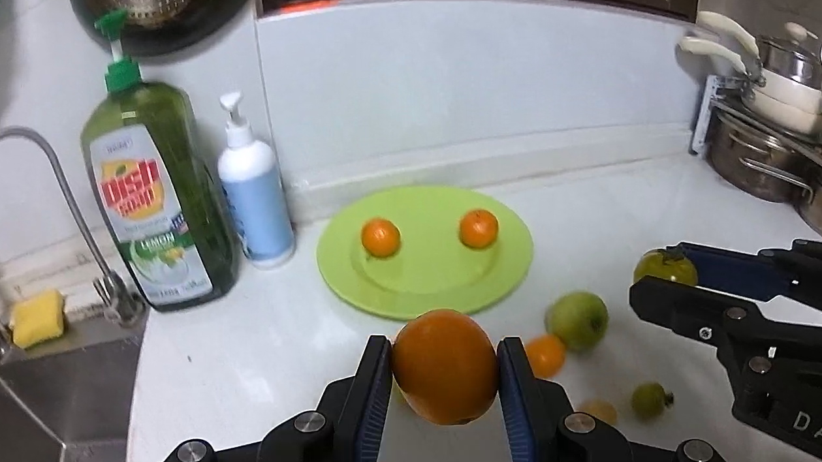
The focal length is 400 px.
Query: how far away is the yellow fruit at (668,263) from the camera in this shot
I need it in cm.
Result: The yellow fruit at (668,263) sits about 14.4 centimetres away.
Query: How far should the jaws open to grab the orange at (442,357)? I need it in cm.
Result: Roughly 3.0 centimetres.
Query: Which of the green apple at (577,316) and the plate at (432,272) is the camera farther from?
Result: It would be the plate.
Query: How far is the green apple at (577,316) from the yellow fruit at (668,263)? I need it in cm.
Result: I'd say 16.2 centimetres.
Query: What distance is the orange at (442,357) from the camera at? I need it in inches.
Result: Estimated at 4.2 inches.
